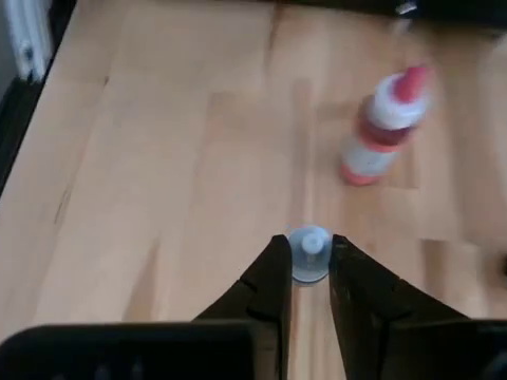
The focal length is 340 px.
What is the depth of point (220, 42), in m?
0.311
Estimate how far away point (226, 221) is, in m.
0.253
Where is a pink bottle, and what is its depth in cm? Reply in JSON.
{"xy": [382, 125], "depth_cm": 19.2}
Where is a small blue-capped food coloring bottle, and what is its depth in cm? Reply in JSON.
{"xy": [310, 254], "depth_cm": 10.1}
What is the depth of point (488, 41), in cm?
32.5
